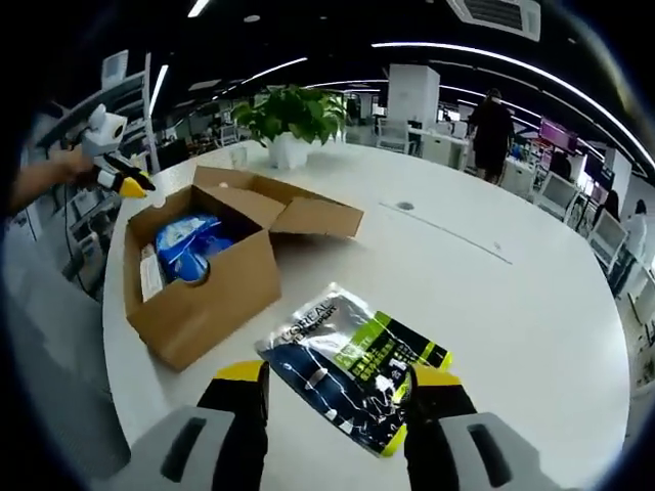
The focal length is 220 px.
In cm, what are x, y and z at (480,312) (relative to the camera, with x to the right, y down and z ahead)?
(18.2, 6.2, 22.4)

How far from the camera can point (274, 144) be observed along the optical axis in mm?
614

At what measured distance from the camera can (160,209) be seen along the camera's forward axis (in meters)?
0.30

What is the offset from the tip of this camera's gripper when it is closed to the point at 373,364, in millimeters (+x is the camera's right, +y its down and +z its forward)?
(23, 37, 54)

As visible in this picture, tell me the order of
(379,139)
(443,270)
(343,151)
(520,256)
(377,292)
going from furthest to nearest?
1. (379,139)
2. (343,151)
3. (520,256)
4. (443,270)
5. (377,292)

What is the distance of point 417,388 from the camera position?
76mm

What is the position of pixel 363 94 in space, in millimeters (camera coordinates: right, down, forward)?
(790, -4786, 4707)

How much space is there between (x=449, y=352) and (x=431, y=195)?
43.6 centimetres

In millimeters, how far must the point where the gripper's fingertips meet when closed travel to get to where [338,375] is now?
64

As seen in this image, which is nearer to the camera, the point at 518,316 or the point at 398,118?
the point at 518,316

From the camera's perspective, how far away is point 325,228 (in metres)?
0.25

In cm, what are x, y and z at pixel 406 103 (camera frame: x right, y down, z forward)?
(172.1, -388.5, 398.9)

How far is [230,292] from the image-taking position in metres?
0.18

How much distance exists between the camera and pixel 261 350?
0.19 metres

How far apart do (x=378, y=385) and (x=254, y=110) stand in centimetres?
75.0

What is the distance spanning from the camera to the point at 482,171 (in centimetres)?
200.2

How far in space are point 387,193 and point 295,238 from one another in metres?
0.28

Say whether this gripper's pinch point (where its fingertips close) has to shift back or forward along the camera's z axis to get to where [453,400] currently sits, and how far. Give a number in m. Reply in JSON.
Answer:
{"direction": "back", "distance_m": 0.067}

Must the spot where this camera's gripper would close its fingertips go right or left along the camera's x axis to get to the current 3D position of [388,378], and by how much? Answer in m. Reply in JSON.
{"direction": "right", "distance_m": 0.036}

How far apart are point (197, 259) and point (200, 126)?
22.754ft

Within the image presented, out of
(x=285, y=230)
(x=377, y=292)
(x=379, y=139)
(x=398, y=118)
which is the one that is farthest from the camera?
(x=398, y=118)

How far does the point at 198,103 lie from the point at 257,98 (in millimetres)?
6661

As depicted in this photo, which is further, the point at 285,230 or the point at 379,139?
the point at 379,139

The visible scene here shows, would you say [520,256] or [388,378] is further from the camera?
[520,256]

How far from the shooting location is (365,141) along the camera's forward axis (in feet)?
13.96

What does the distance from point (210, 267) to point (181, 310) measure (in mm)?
47

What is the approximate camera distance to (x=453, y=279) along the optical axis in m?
0.27
